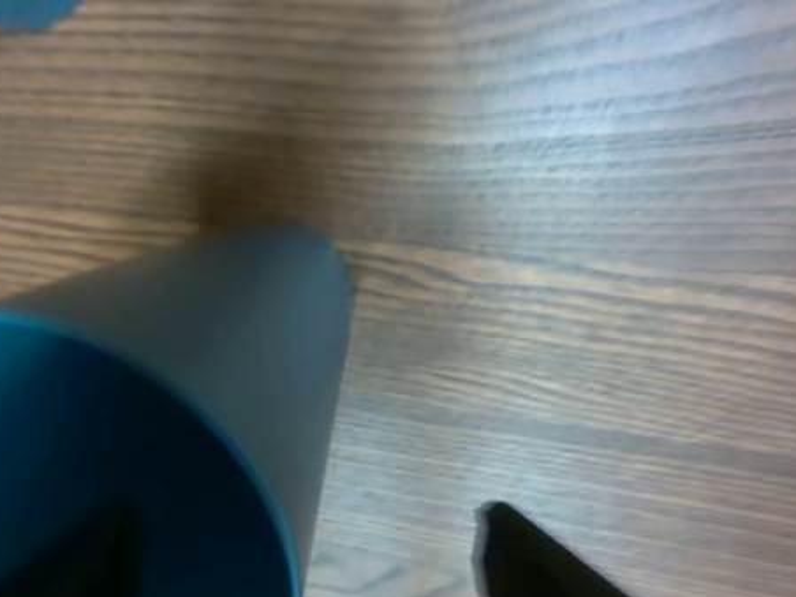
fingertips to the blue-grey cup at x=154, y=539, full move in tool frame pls left 4.4 cm, down 5.4 cm, forward 4.5 cm
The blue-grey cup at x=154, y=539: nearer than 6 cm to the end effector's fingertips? nope
